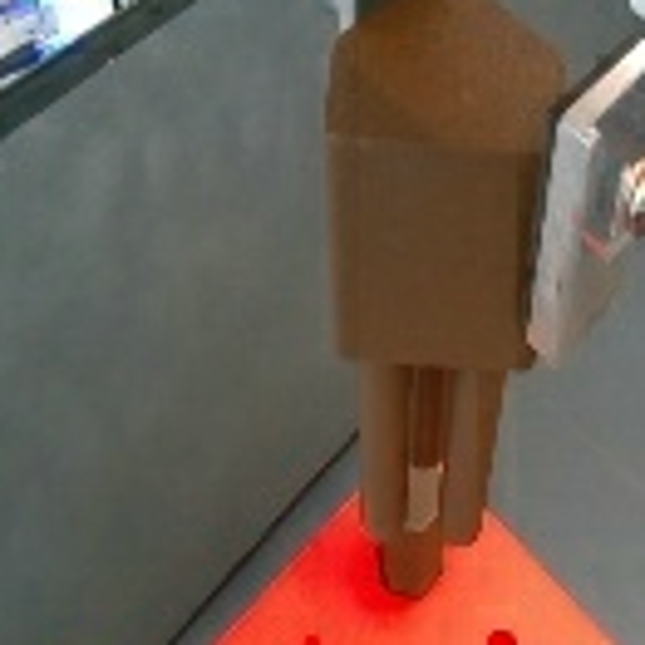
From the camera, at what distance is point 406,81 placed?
5.29 inches

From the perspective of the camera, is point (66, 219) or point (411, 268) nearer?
point (411, 268)

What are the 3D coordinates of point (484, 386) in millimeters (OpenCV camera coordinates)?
(35, 10, 162)

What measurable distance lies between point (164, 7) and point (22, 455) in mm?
202

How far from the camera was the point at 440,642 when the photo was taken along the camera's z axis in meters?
0.36

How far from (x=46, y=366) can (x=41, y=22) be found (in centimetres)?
30.3

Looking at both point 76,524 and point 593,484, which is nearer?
point 76,524

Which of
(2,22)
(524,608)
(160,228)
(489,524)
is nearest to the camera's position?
(524,608)

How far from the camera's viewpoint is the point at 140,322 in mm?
425

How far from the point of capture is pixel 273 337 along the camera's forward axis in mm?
458

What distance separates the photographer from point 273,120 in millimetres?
461

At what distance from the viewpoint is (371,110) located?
130 millimetres

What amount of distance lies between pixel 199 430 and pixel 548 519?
0.673ft

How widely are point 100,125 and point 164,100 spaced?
36 millimetres

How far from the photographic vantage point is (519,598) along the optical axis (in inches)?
14.43

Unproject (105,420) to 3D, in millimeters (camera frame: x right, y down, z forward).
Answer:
(-111, 39, 416)

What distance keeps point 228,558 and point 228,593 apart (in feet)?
0.05

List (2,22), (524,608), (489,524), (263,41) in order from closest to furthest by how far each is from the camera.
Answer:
(524,608)
(489,524)
(263,41)
(2,22)

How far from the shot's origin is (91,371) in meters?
0.41

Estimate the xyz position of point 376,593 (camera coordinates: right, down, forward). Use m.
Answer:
(0.027, 0.101, 0.377)

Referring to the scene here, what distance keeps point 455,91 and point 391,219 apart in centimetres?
2.0

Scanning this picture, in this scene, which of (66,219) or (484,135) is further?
(66,219)

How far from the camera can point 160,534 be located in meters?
0.42
